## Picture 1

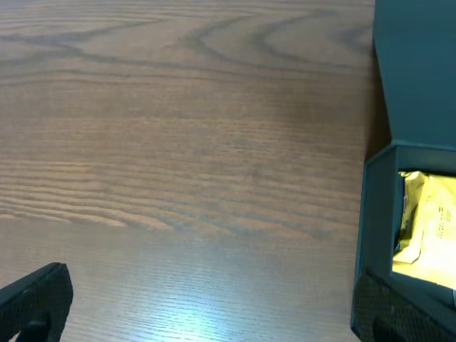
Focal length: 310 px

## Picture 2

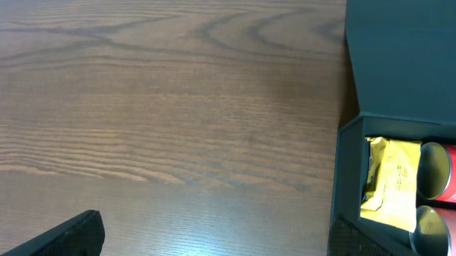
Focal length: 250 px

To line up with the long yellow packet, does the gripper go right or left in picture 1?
right
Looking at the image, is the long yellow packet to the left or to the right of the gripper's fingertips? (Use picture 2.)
right
